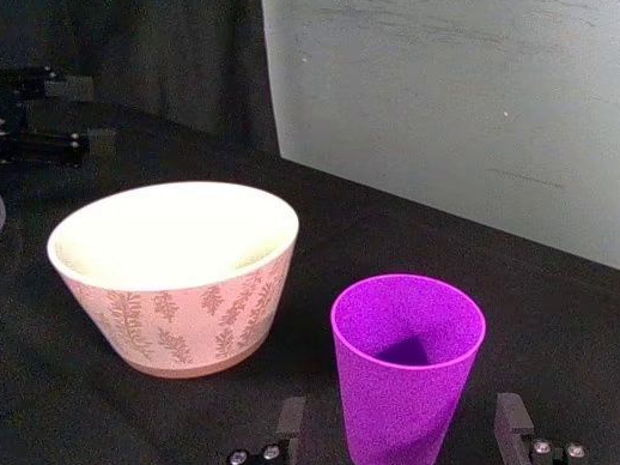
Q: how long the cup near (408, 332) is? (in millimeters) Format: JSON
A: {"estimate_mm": 96}
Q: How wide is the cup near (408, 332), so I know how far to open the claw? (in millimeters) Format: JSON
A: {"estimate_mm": 53}
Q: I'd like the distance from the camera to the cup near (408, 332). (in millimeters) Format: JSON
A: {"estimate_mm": 234}
